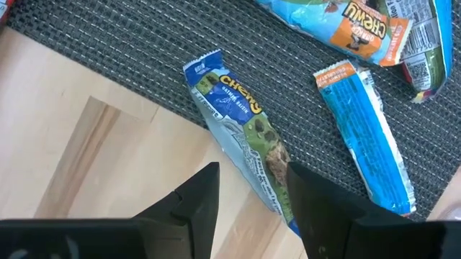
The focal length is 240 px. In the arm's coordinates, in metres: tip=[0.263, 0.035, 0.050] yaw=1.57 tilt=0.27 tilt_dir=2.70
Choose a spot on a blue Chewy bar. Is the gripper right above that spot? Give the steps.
Blue Chewy bar: at (241, 122)
Where the gripper would land: (240, 152)
Offset right in the image ≈ 0.000 m
Offset up in the image ≈ 0.020 m
Image right, in the arm's axes = (cos(yaw), sin(yaw)) = (cos(1.57), sin(1.57)) = (0.001, 1.000)
Image up, in the arm's axes = (-sin(yaw), cos(yaw)) = (-1.000, 0.001)
Move = offset right × image right + offset up × image up = 0.000 × (0.001, 1.000) + 0.020 × (-1.000, 0.001) = (-0.020, 0.000) m
Target = tip + move = (0.263, 0.035) + (-0.020, 0.000) = (0.243, 0.035) m
Distance to move = √((-0.020)² + 0.000²) = 0.02000 m
Lined up (within 0.02 m)? 0.02000 ≥ 0.02, so no
